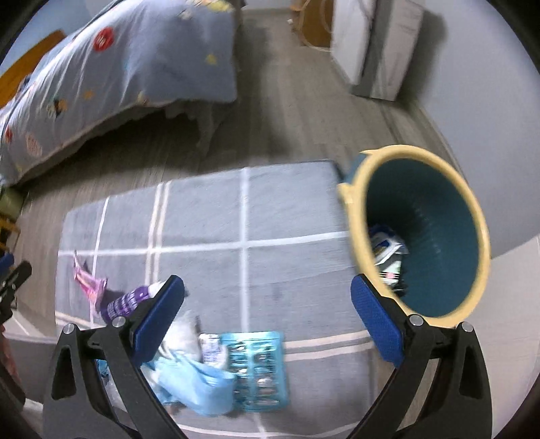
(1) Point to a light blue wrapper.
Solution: (x=192, y=378)
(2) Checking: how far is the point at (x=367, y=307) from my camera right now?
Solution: 8.6 cm
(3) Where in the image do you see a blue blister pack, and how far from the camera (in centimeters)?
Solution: (x=260, y=369), 17.5 cm
